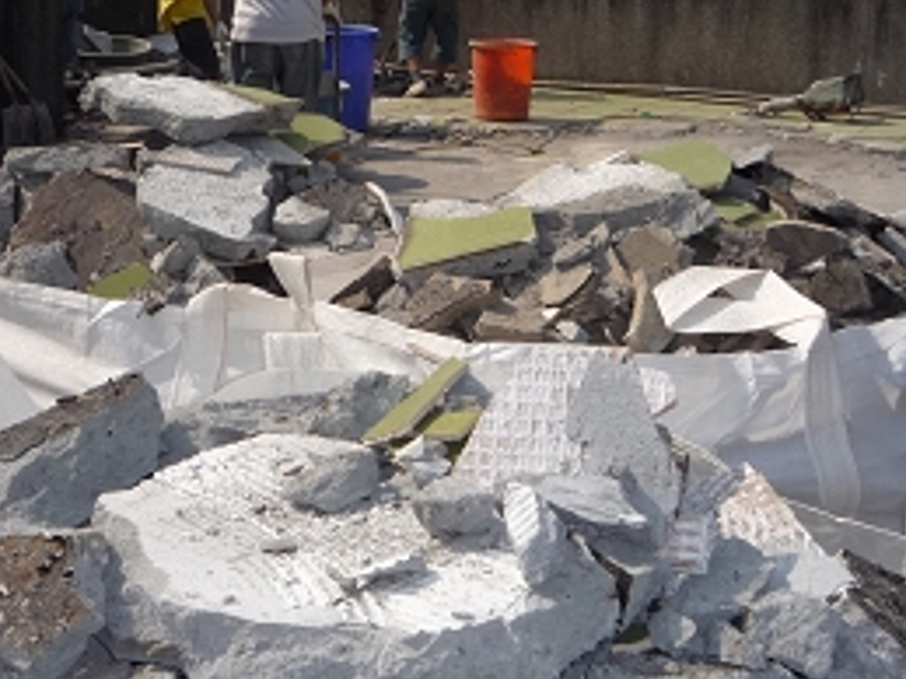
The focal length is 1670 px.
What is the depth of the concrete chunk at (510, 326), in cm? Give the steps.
Edge pixels: (475, 323), (546, 326)
Physical size ≈ 11.2 cm
Size in pixels = √((546 − 475)² + (326 − 323)²) = 71 px
Depth = focal length × physical size / size in pixels = 1670 × 11.2 / 71 = 263.4 cm
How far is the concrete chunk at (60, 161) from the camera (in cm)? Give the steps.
Edge pixels: (2, 163), (131, 165)
Physical size ≈ 27.9 cm
Size in pixels = √((131 − 2)² + (165 − 163)²) = 129 px
Depth = focal length × physical size / size in pixels = 1670 × 27.9 / 129 = 361.2 cm
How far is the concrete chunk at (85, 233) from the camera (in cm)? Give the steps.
Edge pixels: (9, 241), (145, 240)
Physical size ≈ 25.8 cm
Size in pixels = √((145 − 9)² + (241 − 240)²) = 136 px
Depth = focal length × physical size / size in pixels = 1670 × 25.8 / 136 = 316.8 cm
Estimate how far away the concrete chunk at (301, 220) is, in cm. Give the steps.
Edge pixels: (271, 220), (331, 220)
Physical size ≈ 11.9 cm
Size in pixels = 331 − 271 = 60 px
Depth = focal length × physical size / size in pixels = 1670 × 11.9 / 60 = 331.2 cm
